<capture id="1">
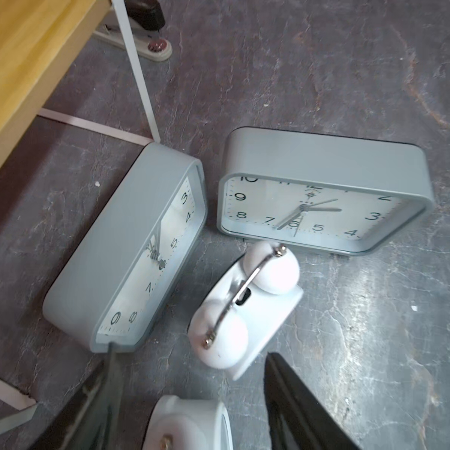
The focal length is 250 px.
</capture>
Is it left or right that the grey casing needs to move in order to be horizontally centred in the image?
right
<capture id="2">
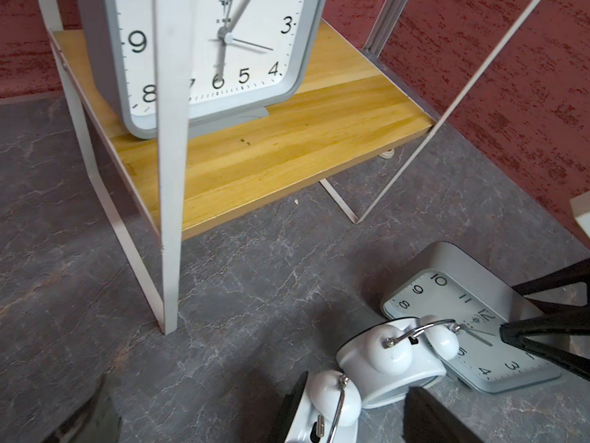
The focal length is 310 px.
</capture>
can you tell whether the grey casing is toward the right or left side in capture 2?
left
